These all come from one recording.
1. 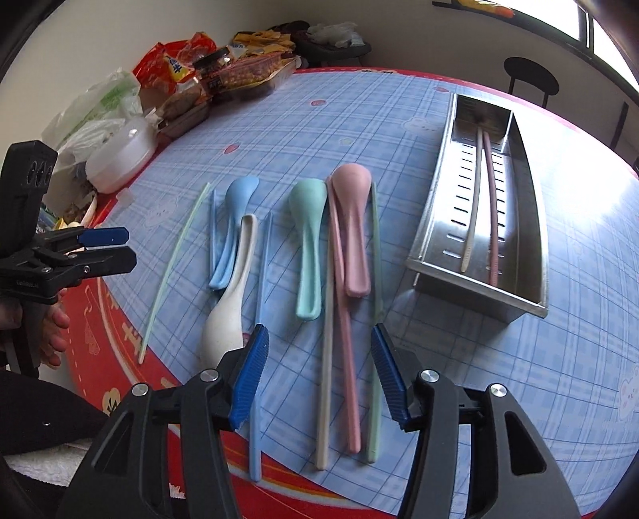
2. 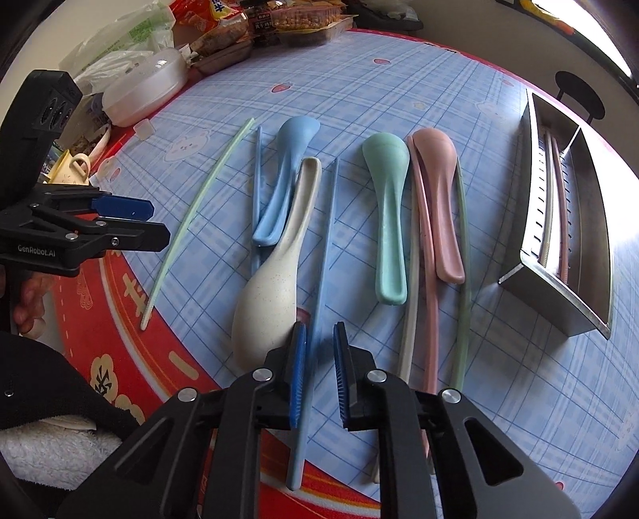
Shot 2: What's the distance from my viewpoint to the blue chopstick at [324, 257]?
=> 5.8 inches.
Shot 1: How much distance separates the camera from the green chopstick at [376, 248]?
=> 7.2 inches.
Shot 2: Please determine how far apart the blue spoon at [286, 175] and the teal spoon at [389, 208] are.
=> 3.1 inches.
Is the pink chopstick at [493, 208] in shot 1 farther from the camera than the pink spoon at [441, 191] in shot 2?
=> Yep.
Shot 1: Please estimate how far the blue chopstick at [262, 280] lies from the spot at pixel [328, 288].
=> 2.2 inches.
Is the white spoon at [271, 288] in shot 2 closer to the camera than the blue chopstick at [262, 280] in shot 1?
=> Yep.
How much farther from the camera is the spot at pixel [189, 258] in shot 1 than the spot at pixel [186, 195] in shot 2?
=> 1.3 inches.
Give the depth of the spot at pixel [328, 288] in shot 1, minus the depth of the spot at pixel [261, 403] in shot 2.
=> 4.1 inches.
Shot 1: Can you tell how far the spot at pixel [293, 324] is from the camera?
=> 6.7 inches.
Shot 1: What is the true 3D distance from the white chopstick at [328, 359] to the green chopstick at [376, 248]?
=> 3.5 inches.
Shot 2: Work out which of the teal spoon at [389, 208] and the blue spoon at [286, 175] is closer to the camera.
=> The teal spoon.
